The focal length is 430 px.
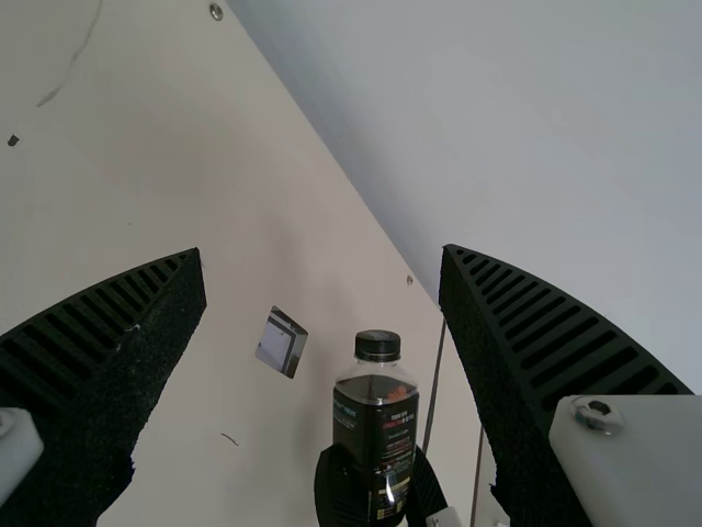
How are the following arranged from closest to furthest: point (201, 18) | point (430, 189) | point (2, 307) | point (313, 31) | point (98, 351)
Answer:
point (98, 351) < point (2, 307) < point (201, 18) < point (313, 31) < point (430, 189)

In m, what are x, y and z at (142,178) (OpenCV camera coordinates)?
(-0.143, -0.054, 0.292)

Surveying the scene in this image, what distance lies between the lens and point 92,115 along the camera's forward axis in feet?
0.87

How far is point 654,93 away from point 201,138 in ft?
1.29

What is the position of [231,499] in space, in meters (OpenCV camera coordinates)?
(-0.097, 0.198, 0.348)

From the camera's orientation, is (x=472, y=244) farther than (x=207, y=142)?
Yes

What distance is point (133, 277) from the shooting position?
0.348 ft

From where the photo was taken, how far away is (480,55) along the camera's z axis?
0.38 metres

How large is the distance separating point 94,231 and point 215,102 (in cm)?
14.3

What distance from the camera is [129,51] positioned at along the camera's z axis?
0.29 metres

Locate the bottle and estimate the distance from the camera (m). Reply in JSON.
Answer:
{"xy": [375, 422], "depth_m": 0.303}

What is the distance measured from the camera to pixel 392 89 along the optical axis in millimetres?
429

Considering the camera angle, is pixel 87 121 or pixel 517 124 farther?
pixel 517 124

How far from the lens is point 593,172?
45.9 centimetres

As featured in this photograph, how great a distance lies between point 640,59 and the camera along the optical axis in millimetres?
358

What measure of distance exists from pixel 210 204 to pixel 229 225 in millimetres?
25

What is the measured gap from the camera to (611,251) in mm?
544

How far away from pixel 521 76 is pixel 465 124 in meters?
0.07
